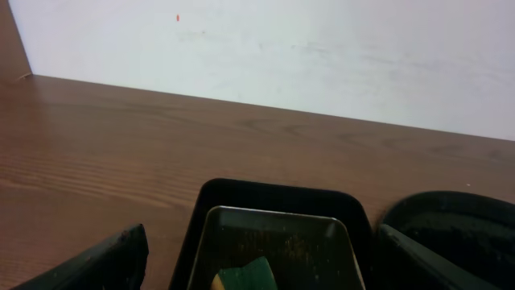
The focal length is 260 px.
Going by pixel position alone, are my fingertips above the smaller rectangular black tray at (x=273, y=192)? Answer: No.
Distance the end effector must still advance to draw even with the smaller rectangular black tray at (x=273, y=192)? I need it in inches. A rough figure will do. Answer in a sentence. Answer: Projected onto the approach axis, the distance from the fingertips to the smaller rectangular black tray at (x=273, y=192) comes to 8 in.
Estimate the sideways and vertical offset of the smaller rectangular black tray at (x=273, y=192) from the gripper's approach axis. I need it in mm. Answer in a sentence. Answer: To center the smaller rectangular black tray at (x=273, y=192) on the tool axis, the gripper moves 17 mm to the right and 120 mm down.
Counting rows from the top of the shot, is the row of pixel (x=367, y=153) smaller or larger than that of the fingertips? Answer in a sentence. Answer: The row number is smaller for pixel (x=367, y=153).
